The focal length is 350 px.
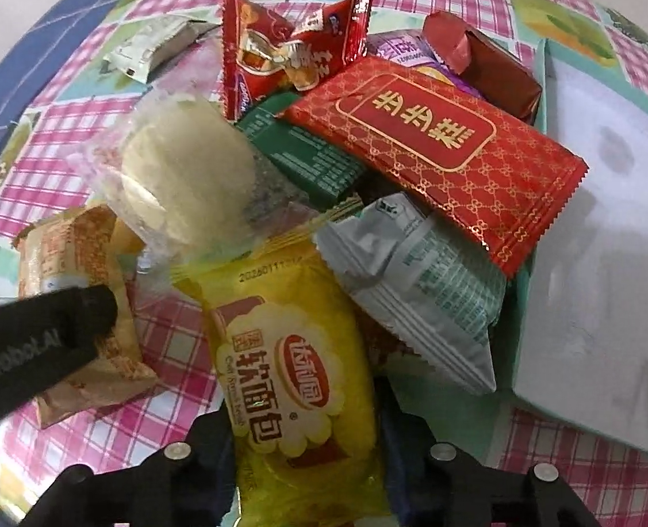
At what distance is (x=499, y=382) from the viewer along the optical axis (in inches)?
4.43

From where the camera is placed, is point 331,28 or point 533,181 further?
point 331,28

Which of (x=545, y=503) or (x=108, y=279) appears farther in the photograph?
(x=108, y=279)

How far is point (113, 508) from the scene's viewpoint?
0.054 m

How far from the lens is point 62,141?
203 mm

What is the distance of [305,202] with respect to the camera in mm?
140

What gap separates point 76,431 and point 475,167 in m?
0.202

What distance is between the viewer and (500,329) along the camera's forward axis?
0.410 feet

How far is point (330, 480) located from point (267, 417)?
26mm

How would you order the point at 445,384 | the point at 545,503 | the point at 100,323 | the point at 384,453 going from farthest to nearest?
the point at 445,384
the point at 100,323
the point at 384,453
the point at 545,503

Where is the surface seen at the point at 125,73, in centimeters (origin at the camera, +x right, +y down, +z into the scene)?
(-14.8, -14.9, 21.1)

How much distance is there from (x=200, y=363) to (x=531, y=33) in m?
0.332

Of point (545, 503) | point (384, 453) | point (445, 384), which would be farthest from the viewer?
point (445, 384)

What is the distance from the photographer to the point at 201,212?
0.121m

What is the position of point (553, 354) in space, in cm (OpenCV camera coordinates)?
(10.2, 3.8, 12.9)

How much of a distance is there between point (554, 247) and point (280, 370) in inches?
5.54

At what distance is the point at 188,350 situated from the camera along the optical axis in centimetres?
14.0

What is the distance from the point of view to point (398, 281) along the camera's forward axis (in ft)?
0.330

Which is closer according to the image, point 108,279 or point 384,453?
point 384,453

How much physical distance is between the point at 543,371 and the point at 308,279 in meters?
0.111

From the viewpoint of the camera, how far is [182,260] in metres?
0.119

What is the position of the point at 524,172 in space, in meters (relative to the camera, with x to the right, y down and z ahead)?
(0.067, -0.031, 0.102)

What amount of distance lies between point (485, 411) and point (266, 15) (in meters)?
0.212
